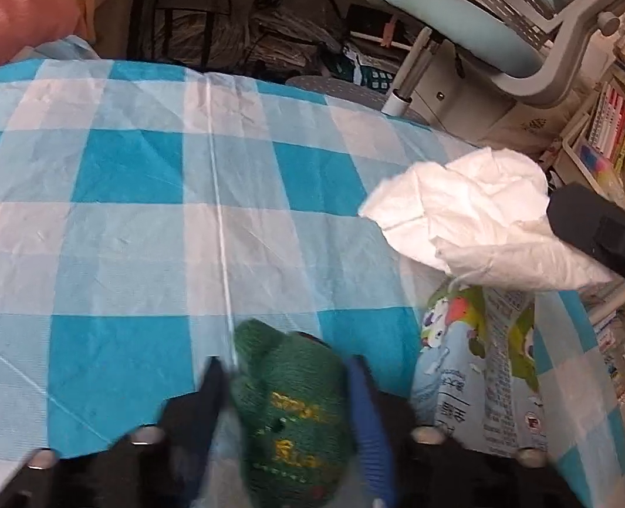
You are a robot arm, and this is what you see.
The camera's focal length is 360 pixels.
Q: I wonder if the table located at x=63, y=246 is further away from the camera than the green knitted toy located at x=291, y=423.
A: Yes
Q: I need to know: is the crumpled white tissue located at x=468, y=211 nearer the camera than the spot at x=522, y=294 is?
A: Yes
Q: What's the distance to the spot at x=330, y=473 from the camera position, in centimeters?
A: Roughly 9.2cm from the viewpoint.
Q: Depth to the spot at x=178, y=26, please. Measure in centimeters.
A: Approximately 88.9cm.
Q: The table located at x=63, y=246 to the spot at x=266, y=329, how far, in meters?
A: roughly 0.091m
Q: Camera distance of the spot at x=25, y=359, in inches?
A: Roughly 3.6in from the viewpoint.
